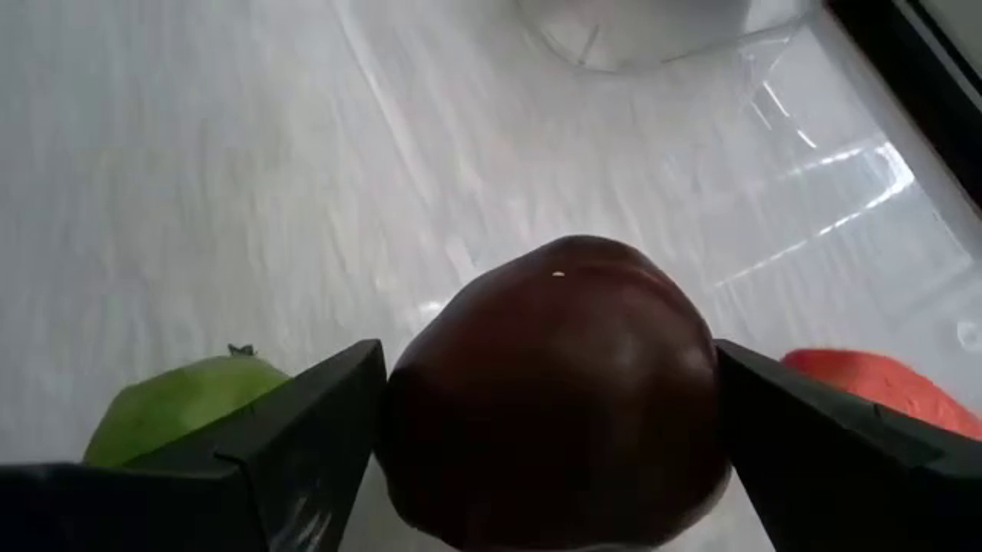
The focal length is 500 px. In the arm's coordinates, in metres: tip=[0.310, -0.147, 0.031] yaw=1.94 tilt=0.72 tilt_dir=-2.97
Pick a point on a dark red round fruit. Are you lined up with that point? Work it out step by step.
Dark red round fruit: pixel (554, 402)
Spot straight below the gripper: (543, 362)
Gap right in the picture ≈ -0.003 m
Gap up in the picture ≈ -0.012 m
Picture right, in the arm's axes = (cos(yaw), sin(yaw)) = (cos(1.94), sin(1.94)) = (-0.361, 0.933)
Picture up, in the arm's axes = (-sin(yaw), cos(yaw)) = (-0.933, -0.361)
Move = gap right * picture right + gap up * picture up = -0.003 * (-0.361, 0.933) + (-0.012) * (-0.933, -0.361) = (0.012, 0.002) m
Goal = tip + move = (0.310, -0.147) + (0.012, 0.002) = (0.322, -0.145) m
Length of the move = sqrt(0.012^2 + 0.002^2) = 0.012 m
Lined up (within 0.02 m)? 0.012 < 0.02, so yes
